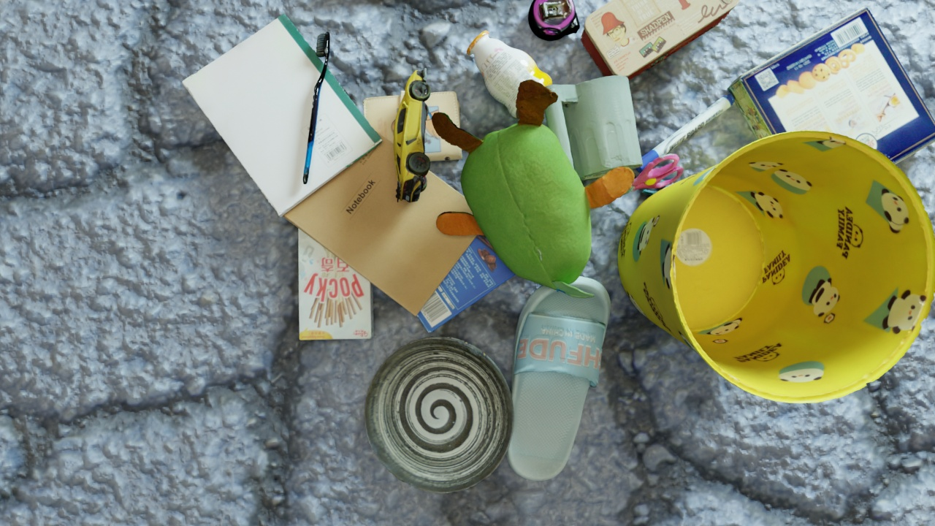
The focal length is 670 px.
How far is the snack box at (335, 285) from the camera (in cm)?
79.7
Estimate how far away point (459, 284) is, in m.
0.787
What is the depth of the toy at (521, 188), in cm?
72.0
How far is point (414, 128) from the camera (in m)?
0.734
